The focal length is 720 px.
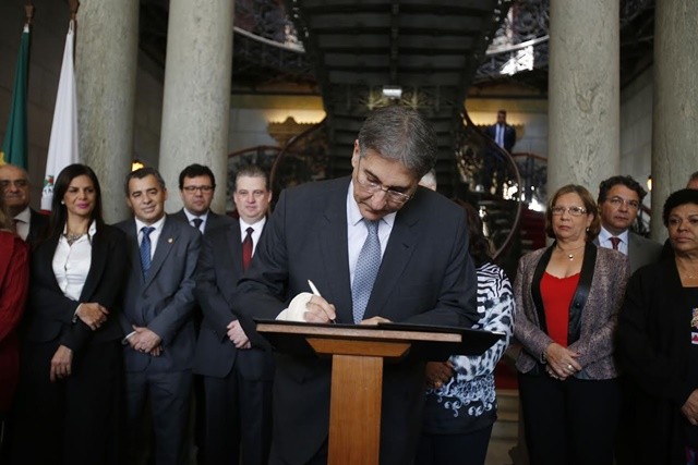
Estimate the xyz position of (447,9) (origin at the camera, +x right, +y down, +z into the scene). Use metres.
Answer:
(1.23, -2.78, 8.92)

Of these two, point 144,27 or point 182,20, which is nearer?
point 182,20

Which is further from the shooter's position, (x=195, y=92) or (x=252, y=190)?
(x=195, y=92)

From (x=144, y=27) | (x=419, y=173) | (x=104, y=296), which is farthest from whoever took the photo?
(x=144, y=27)

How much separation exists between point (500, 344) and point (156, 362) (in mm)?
1817

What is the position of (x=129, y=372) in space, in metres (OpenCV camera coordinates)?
(-1.11, 0.71, 3.62)

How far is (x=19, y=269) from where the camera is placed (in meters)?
3.17

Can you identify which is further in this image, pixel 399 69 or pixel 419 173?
pixel 399 69

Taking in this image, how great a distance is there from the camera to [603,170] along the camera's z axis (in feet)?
16.6

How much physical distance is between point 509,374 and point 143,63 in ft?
32.6

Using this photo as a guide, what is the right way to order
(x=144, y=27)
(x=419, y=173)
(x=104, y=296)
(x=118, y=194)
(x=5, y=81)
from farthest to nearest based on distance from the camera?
(x=144, y=27) → (x=5, y=81) → (x=118, y=194) → (x=104, y=296) → (x=419, y=173)

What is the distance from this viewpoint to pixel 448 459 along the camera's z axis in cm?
260

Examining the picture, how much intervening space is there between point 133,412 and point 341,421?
7.19 ft

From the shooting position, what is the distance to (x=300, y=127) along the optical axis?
1589 cm

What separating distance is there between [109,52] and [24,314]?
8.13 ft

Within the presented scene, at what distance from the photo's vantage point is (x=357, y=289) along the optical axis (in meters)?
2.06

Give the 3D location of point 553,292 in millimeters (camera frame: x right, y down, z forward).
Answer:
(939, 275, 3295)

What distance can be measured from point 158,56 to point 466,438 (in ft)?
41.3

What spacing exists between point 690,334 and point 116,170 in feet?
12.5

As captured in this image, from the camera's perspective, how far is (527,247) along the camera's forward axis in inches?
388

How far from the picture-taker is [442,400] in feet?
8.53

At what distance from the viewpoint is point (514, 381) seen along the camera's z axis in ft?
18.1

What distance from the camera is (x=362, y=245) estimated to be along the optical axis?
6.90 ft
